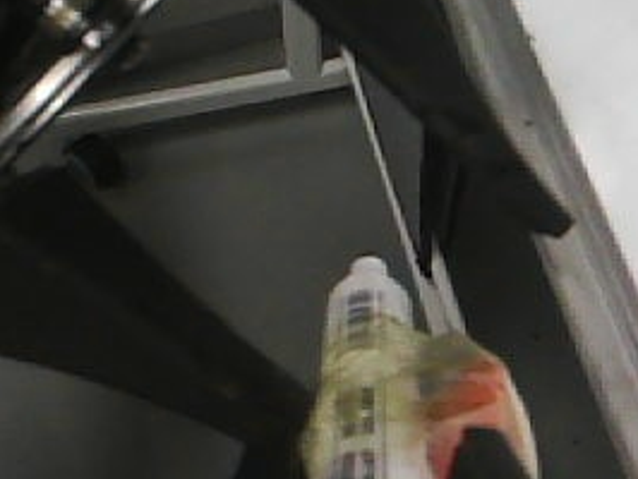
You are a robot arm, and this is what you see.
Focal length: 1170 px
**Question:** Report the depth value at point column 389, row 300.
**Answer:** Point column 389, row 300 lies at roughly 15.3 cm from the camera.

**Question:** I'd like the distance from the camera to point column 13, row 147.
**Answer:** The depth of point column 13, row 147 is 17.8 cm.

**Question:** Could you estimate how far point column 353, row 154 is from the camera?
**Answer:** The distance from the camera to point column 353, row 154 comes out to 138.9 cm.

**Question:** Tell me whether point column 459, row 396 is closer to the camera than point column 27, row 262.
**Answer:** yes

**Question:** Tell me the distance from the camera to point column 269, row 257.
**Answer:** From where the picture was taken, point column 269, row 257 is about 132.1 cm away.

